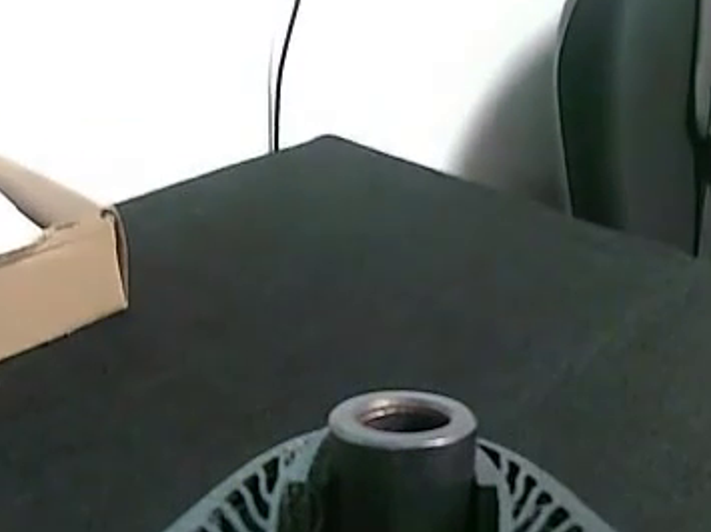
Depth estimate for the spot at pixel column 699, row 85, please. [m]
0.670 m.
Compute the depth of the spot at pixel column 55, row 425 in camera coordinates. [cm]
37.1 cm.
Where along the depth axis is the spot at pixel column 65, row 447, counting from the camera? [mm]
359 mm.
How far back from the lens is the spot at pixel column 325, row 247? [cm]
50.4 cm.
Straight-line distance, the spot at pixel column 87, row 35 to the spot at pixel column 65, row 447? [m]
0.269 m.
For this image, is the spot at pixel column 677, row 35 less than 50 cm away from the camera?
No.
